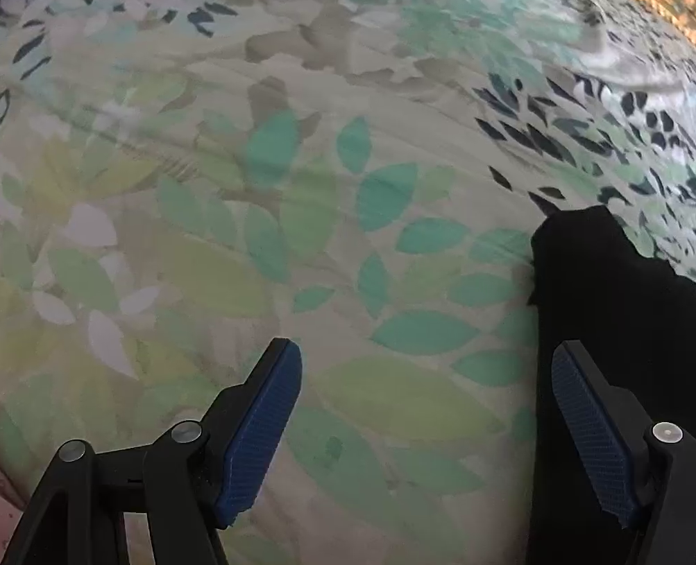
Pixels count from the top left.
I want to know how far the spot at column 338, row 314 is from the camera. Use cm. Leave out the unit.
21.3
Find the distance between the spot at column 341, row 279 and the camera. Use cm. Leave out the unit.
22.3
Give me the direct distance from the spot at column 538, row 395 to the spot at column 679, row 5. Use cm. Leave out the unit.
110.5
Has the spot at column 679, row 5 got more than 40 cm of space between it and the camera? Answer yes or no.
yes
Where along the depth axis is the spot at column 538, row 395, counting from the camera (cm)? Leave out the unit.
20.7
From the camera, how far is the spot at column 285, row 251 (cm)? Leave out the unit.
22.2
